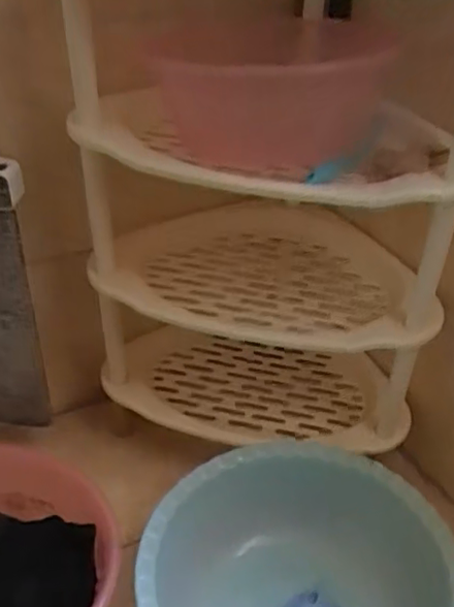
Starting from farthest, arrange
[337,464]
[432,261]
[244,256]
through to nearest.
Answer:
[244,256], [337,464], [432,261]

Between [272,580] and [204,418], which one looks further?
[204,418]

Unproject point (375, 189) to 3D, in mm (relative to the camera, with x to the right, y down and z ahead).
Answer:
(153, -115, 677)

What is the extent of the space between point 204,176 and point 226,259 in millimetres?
275

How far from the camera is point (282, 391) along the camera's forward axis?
1.043 meters

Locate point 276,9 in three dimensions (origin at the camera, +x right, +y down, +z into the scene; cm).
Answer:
(6.2, -36.0, 84.8)

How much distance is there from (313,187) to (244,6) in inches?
9.47

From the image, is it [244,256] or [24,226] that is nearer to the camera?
[24,226]

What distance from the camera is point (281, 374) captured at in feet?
3.536

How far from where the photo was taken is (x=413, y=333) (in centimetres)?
79.8

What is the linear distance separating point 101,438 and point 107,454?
32 millimetres

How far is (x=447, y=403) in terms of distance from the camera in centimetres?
91.7

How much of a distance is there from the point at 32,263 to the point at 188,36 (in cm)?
35.6

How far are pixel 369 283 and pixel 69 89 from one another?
0.467 m

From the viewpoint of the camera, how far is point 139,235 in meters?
0.956

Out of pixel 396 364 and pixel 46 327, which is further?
pixel 46 327

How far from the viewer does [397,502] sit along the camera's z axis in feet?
2.660

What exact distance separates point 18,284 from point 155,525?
345mm

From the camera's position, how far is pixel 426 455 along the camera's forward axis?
37.47 inches

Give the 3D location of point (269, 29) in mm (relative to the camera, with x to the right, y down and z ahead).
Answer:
(57, -351, 885)

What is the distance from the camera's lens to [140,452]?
3.325 feet

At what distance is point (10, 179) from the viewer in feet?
2.469

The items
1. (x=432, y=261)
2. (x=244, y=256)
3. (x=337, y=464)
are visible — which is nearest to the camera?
(x=432, y=261)
